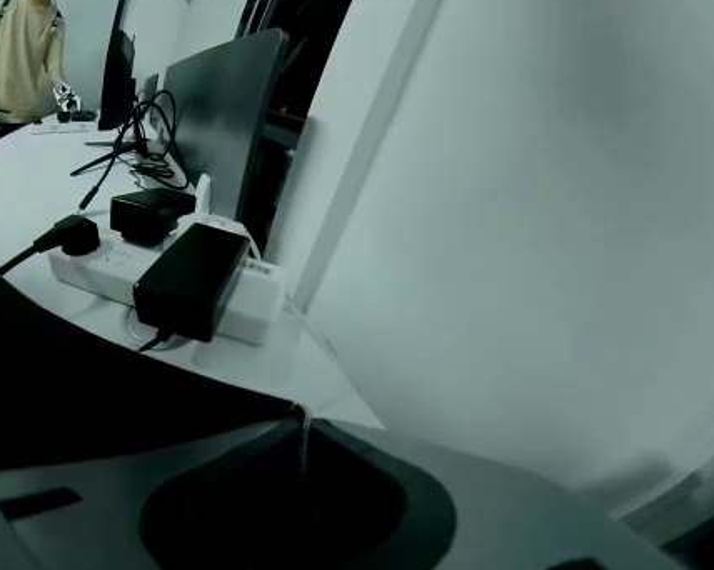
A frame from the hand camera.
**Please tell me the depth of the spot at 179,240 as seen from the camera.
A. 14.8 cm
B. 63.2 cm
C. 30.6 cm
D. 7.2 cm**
A. 14.8 cm

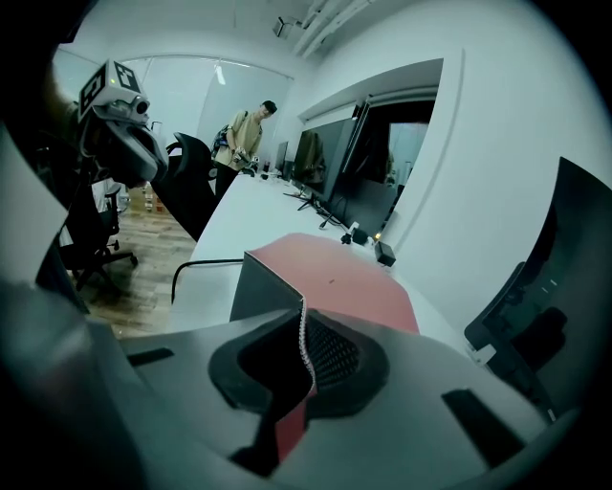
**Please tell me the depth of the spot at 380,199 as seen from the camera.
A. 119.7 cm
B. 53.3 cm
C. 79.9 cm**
B. 53.3 cm

